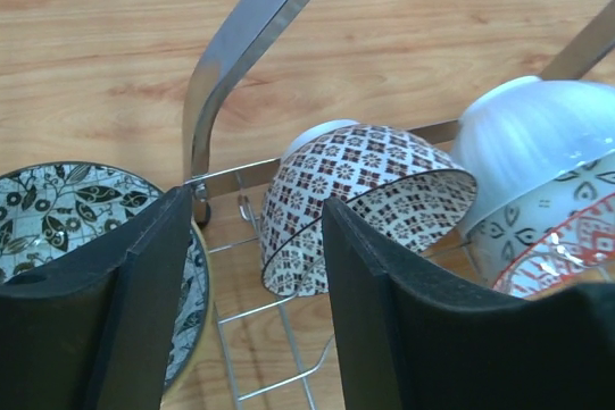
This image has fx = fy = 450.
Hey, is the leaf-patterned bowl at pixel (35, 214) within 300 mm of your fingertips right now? Yes
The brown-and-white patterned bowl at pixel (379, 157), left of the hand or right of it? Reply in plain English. I'd say right.
